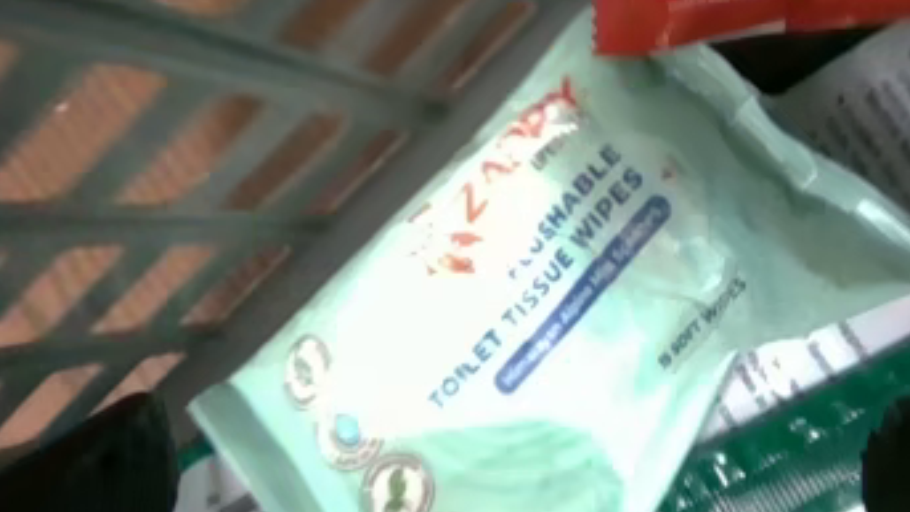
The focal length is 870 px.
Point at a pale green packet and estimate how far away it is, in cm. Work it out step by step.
Location: (457, 423)
Opposite edges: (410, 205), (675, 469)
Size in the image = sqrt((675 - 410)^2 + (469 - 205)^2) = 374 px
True size ≈ 6.7 cm
Depth = focal length * true size / size in the image = 870 * 6.7 / 374 = 15.6 cm
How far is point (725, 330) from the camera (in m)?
0.145
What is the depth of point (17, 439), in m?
0.168
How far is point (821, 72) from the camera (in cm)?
15.9
